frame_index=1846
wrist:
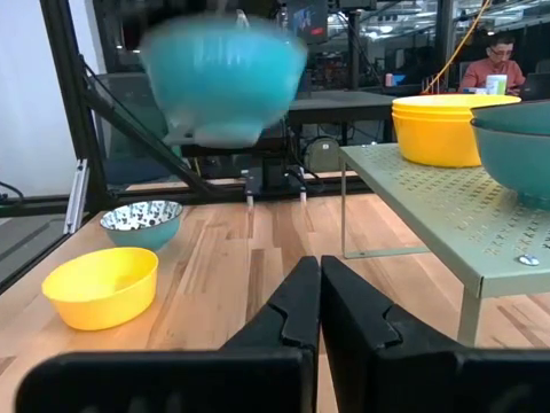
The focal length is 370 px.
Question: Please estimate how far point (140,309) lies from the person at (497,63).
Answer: Around 3391 mm.

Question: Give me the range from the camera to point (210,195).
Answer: I'd estimate 770 mm.

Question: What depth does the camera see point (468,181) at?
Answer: Roughly 309 mm.

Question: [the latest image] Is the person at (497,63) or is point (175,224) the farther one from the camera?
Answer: The person at (497,63), by depth.

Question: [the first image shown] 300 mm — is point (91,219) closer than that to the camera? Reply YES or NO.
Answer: NO

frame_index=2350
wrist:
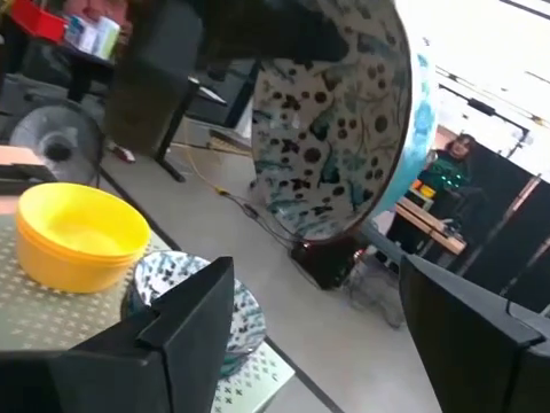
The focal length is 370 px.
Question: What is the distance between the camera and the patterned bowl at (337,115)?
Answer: Maybe 221 mm.

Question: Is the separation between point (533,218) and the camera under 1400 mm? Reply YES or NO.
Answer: NO

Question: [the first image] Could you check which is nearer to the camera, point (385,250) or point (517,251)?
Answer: That's point (517,251).

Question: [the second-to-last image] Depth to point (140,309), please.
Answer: Estimated at 411 mm.

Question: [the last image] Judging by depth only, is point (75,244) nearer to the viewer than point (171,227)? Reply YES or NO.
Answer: YES

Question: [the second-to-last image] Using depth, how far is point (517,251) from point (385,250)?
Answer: Straight line: 340 mm.

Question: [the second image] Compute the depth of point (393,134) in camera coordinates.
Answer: It's roughly 192 mm from the lens.

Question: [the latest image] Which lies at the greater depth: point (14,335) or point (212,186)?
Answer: Point (212,186) is the more distant one.

